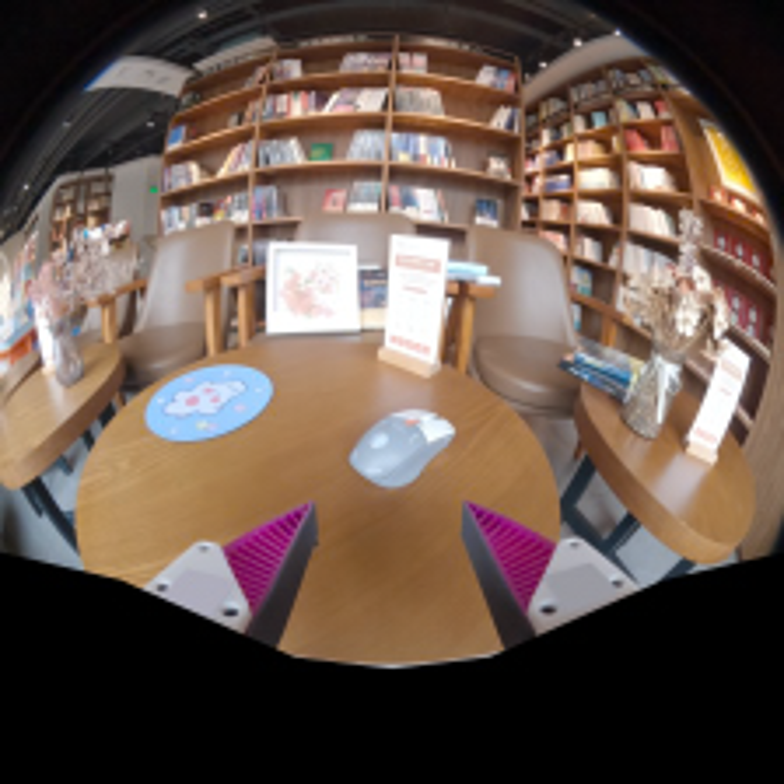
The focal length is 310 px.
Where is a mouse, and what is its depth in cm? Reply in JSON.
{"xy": [397, 446], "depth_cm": 28.7}
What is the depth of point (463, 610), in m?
0.176
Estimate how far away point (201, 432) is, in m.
0.318
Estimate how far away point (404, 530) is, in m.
0.241
